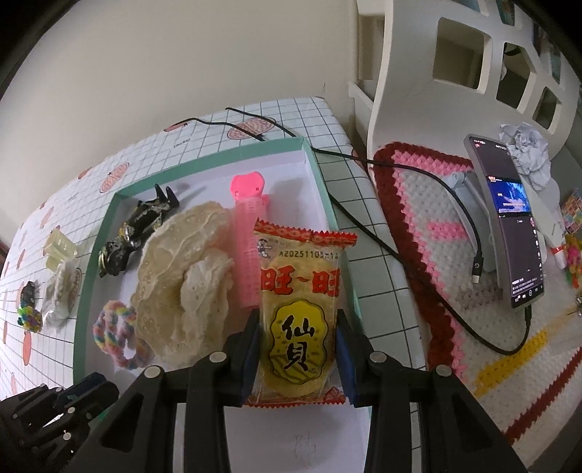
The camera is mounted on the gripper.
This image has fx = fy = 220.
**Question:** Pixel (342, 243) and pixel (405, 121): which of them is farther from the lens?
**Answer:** pixel (405, 121)

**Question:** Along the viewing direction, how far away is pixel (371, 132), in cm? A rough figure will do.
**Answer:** 19 centimeters

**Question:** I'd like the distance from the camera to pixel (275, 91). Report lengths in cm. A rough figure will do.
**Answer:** 36 centimeters

